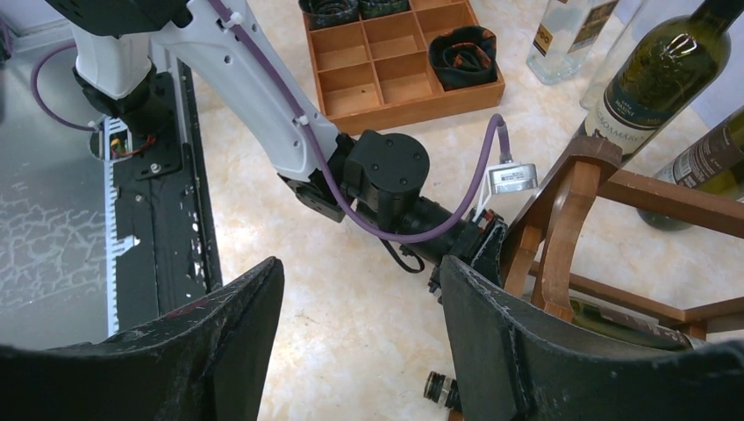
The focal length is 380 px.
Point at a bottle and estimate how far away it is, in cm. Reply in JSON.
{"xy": [677, 59], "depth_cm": 34.2}
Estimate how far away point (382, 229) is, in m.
0.38
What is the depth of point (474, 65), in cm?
53.6
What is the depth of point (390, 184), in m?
0.32
